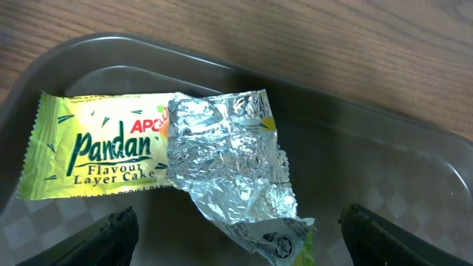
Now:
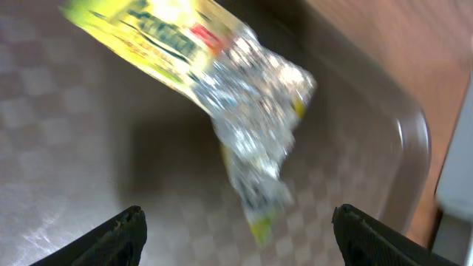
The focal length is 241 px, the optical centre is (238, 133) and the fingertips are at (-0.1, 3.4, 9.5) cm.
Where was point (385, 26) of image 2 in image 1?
[387, 67]
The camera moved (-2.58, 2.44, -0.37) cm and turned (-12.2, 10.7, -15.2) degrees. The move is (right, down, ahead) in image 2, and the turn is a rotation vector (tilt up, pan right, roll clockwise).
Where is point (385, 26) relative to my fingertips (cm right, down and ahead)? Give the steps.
In image 1: (387, 67)
Lens distortion: small
With the camera's turn undone = (387, 67) rotated by (12.2, -10.7, 15.2) degrees = (356, 54)
Parallax in x = 356 - 385 = -29 px
Pixels from centre = 356 - 238 = 118 px
Depth = (focal length · move right - pixels from centre · move ahead) / parallax = (241 · (-2.58) - 118 · (-0.37)) / (-29) = (-621.78 - (-43.66)) / (-29) = -578.12 / (-29) = 19.9 cm
Right of the camera ≈ 12.3 cm
Down from the camera ≈ -9.0 cm
Offset = (right, down, depth) - fingertips = (12.3, -9.0, 19.9) - (-0.1, 3.4, 9.5) = (12.4, -12.4, 10.4) cm
Is that point where the fingertips would close? no
